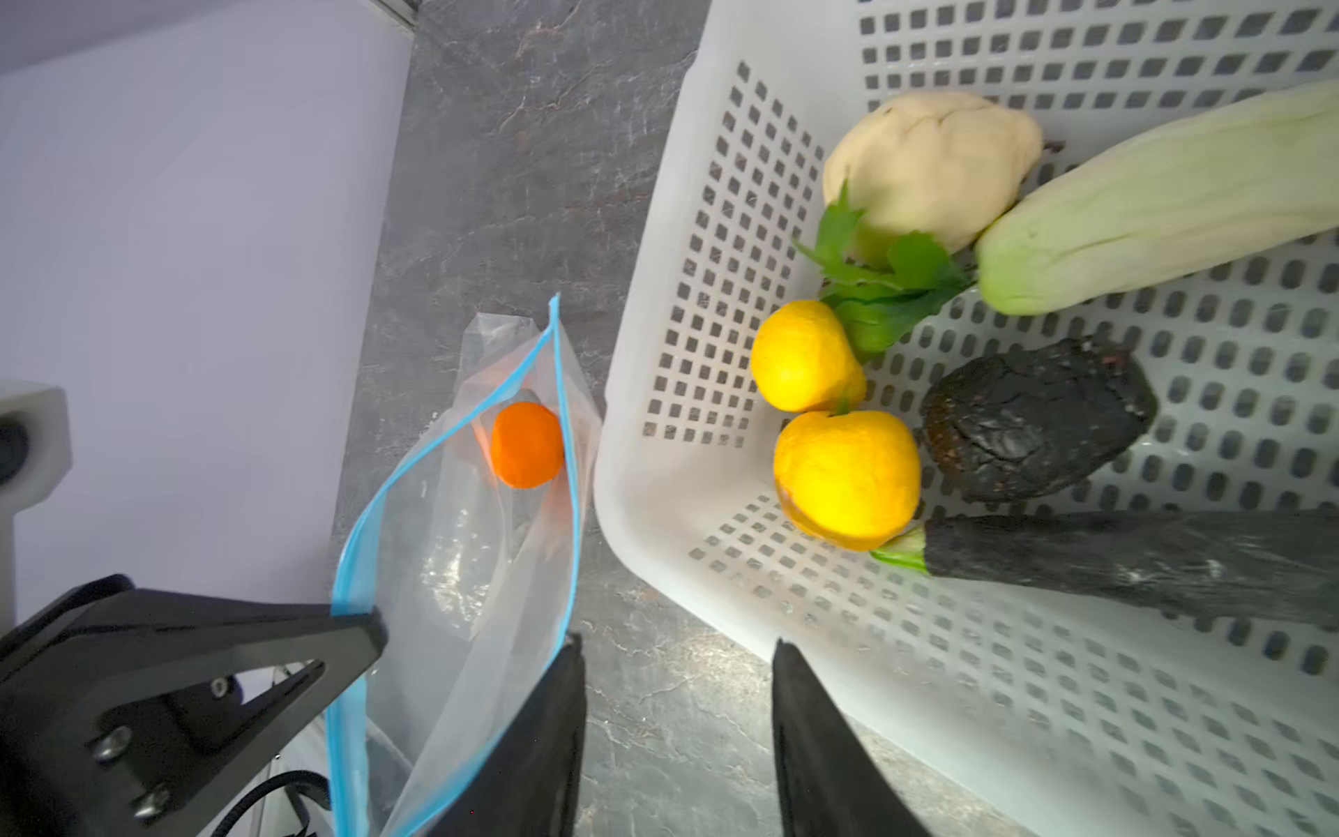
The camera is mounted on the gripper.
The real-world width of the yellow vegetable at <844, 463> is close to 6.1 cm.
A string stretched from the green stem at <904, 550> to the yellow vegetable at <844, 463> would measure 5.2 cm.
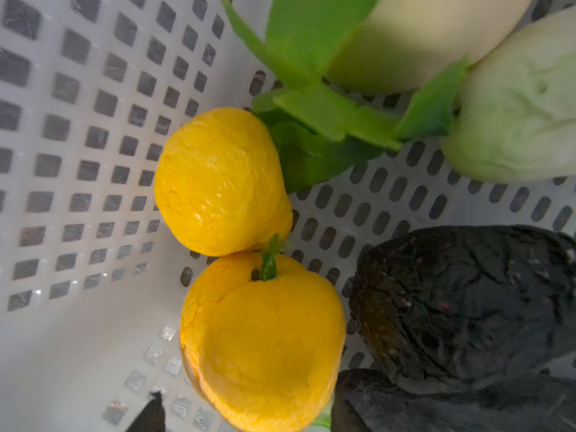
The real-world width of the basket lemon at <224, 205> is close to 4.5 cm.
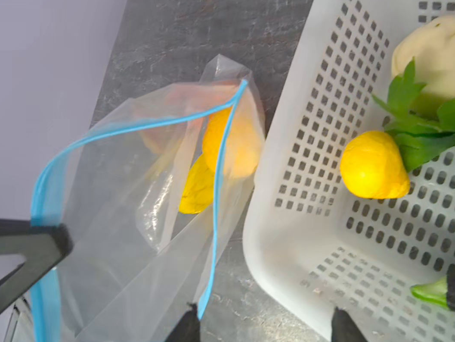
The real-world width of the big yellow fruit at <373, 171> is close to 4.6 cm.
